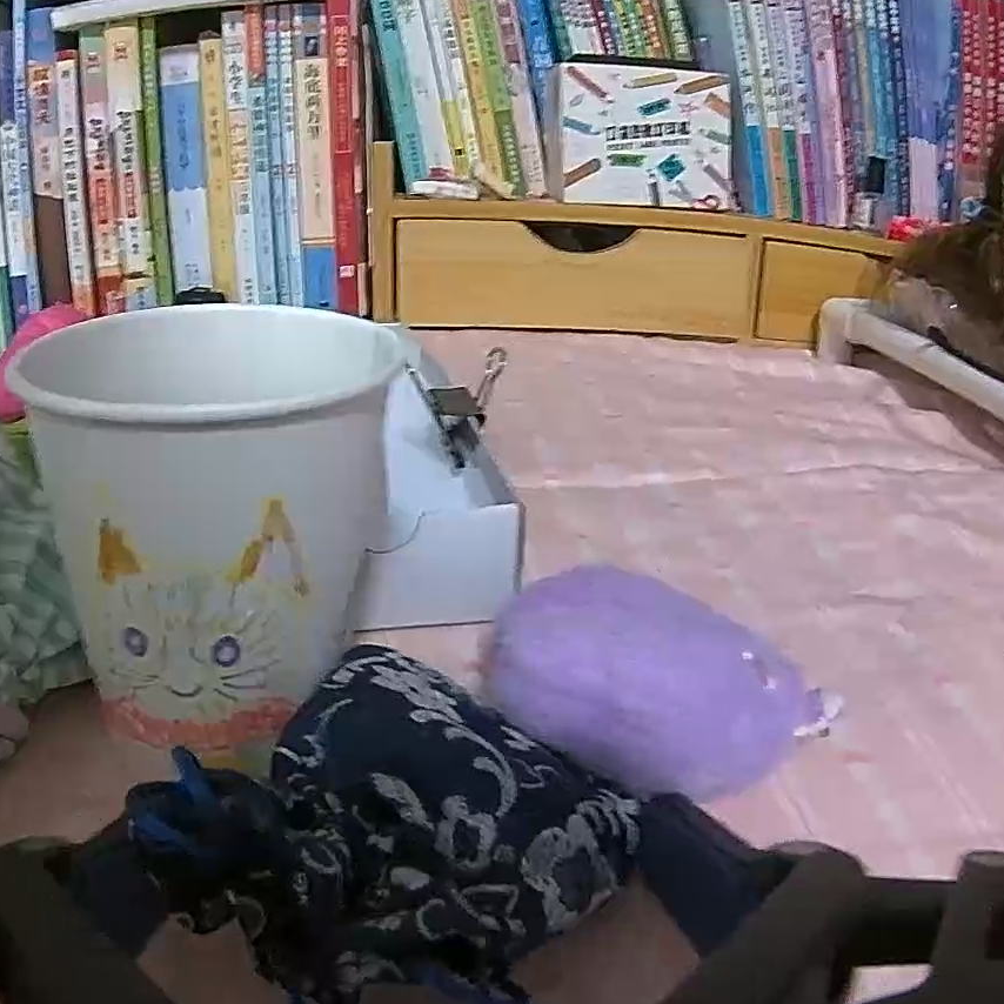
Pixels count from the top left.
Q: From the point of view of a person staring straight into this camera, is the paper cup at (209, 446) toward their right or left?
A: Right.
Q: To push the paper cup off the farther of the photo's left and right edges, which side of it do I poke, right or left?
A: Left.
